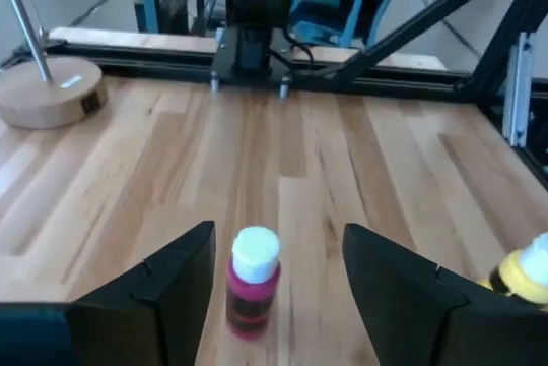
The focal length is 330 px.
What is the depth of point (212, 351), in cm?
23.8
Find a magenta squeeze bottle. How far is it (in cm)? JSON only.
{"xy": [255, 267], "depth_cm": 18.3}
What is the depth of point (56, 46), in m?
0.540
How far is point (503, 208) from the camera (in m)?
0.356
